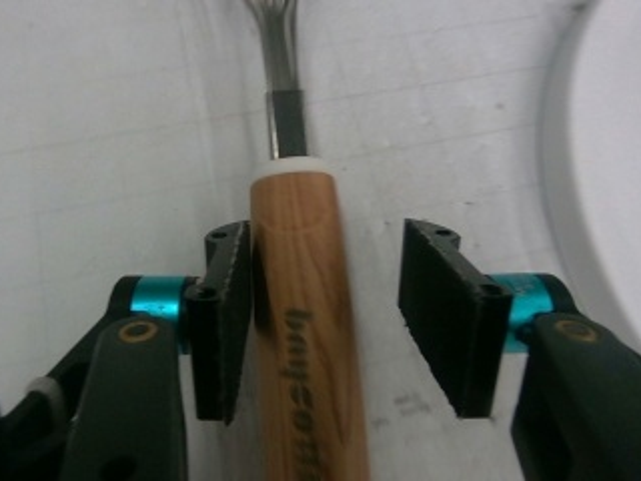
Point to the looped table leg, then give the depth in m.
No looped table leg in view, so I can't say.
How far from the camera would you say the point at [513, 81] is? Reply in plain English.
The point at [513, 81] lies at roughly 0.146 meters from the camera.
